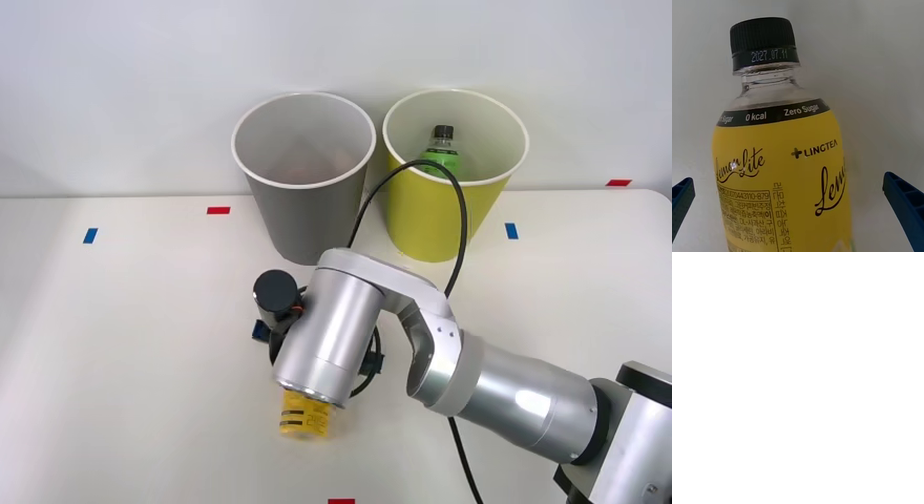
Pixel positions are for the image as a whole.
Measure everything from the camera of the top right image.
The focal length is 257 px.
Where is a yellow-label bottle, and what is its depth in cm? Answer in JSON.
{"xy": [787, 205], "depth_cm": 9.9}
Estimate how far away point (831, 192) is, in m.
0.105
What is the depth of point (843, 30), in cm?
14.8
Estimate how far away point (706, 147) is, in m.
0.171
